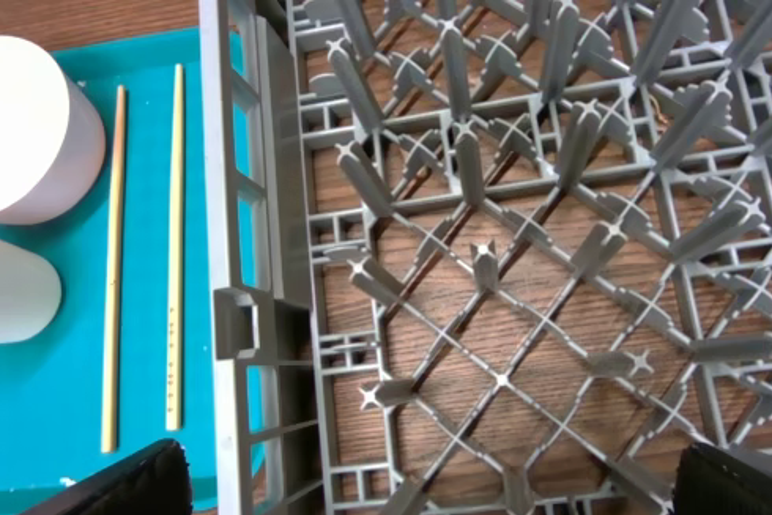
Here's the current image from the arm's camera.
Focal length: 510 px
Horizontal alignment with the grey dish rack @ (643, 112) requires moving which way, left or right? right
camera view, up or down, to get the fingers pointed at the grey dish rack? up
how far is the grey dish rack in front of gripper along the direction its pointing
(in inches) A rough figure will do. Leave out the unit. 9
